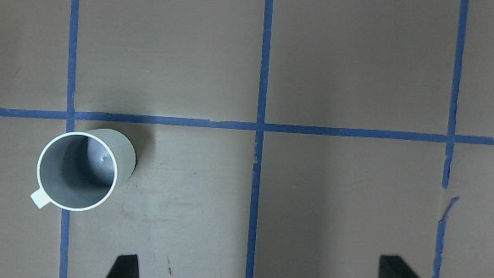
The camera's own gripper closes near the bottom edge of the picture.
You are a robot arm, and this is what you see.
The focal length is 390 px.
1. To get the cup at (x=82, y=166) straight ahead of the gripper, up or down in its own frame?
Down
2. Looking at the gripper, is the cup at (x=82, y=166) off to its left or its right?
Left
